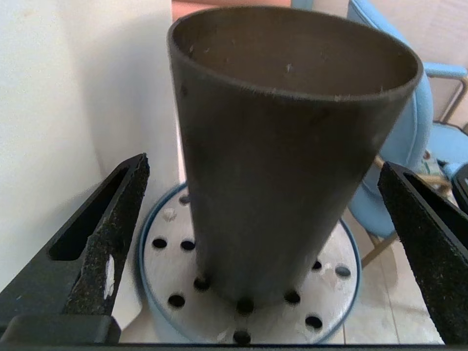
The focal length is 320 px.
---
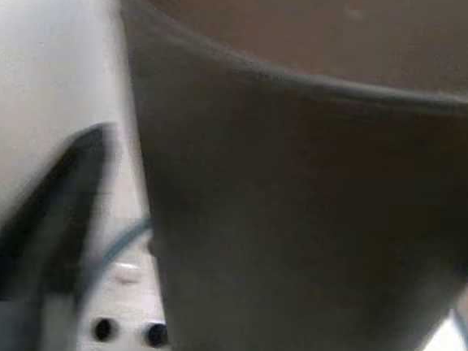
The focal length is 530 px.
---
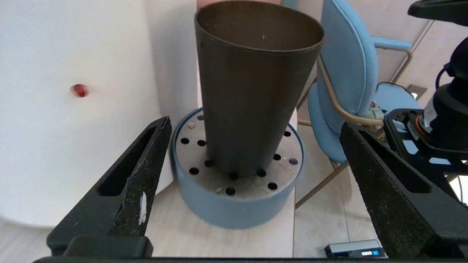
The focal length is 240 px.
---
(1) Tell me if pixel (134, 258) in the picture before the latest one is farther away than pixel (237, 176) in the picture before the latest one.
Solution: Yes
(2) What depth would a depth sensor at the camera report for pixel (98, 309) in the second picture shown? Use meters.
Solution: Around 0.172 meters
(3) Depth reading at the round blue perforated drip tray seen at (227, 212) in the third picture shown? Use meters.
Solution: Around 0.201 meters
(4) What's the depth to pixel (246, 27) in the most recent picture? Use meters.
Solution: Around 0.179 meters
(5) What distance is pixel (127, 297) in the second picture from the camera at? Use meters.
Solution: Around 0.176 meters
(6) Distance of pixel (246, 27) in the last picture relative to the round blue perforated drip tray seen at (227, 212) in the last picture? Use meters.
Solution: Around 0.149 meters
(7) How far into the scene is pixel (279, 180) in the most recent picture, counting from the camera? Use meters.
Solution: Around 0.208 meters
